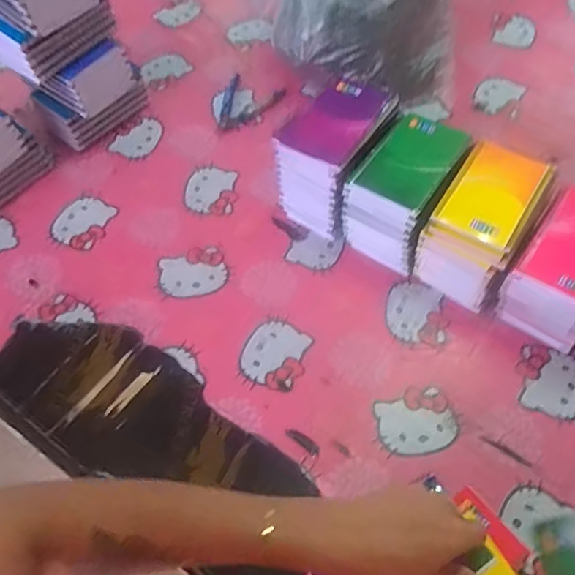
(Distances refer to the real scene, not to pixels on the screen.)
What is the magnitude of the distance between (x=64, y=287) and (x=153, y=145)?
25.4 centimetres

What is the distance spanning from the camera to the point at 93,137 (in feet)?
2.753

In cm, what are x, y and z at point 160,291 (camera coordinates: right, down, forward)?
(-15.1, 0.6, 69.7)

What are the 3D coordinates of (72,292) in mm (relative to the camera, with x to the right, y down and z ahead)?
(-257, 7, 708)

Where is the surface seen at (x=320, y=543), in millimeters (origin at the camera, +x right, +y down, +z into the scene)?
(23, 179, 387)

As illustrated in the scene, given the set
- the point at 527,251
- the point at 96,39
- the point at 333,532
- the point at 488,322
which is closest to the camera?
the point at 333,532

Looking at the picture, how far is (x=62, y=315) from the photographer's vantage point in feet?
2.257

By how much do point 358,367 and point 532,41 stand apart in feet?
2.121

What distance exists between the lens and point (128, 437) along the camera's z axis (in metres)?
0.601

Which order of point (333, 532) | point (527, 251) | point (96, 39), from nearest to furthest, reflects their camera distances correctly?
point (333, 532), point (527, 251), point (96, 39)

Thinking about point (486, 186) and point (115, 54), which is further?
point (115, 54)

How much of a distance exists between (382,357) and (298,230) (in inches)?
8.03

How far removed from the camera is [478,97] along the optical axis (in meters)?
0.836

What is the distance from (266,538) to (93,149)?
64.1 cm

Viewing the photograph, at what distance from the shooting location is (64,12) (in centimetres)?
71.1

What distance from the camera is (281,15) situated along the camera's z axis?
32.81 inches

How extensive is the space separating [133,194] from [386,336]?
0.399 metres

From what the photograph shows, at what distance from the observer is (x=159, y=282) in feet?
2.306

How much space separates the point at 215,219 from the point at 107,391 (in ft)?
0.850

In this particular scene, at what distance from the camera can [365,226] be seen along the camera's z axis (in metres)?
0.659

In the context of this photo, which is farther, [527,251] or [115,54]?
[115,54]

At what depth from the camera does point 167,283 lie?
700mm

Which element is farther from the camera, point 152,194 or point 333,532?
point 152,194
